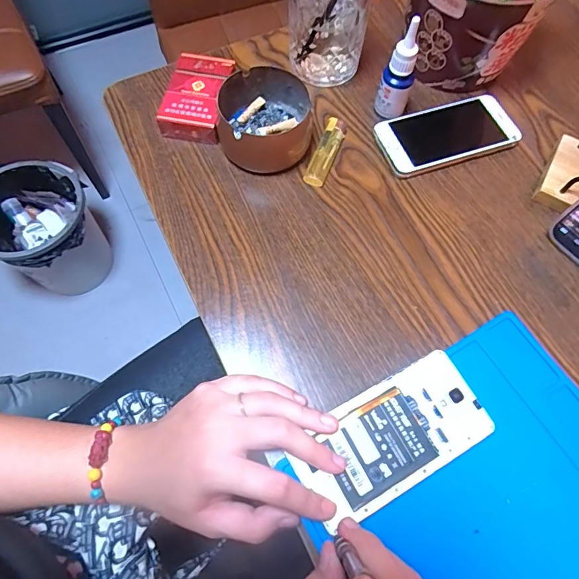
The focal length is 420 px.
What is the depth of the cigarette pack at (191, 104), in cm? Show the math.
Edges: (205, 55), (184, 140)
True size parallel to the image plane ≈ 8.7 cm
Apparent size = √((205 − 184)² + (140 − 55)²) = 88 px
Distance from the camera = focal length × true size / apparent size = 420 × 8.7 / 88 = 41.5 cm
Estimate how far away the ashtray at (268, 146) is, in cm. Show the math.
Edges: (264, 66), (264, 174)
True size parallel to the image plane ≈ 10.1 cm
Apparent size = 174 − 66 = 108 px
Distance from the camera = focal length × true size / apparent size = 420 × 10.1 / 108 = 39.3 cm
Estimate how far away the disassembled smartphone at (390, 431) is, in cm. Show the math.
Edges: (307, 487), (466, 381)
True size parallel to the image plane ≈ 13.7 cm
Apparent size = √((466 − 307)² + (487 − 381)²) = 191 px
Distance from the camera = focal length × true size / apparent size = 420 × 13.7 / 191 = 30.1 cm
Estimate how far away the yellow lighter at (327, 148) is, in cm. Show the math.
Edges: (340, 120), (310, 186)
True size parallel to the image plane ≈ 7.0 cm
Apparent size = √((340 − 310)² + (186 − 120)²) = 72 px
Distance from the camera = focal length × true size / apparent size = 420 × 7.0 / 72 = 40.8 cm
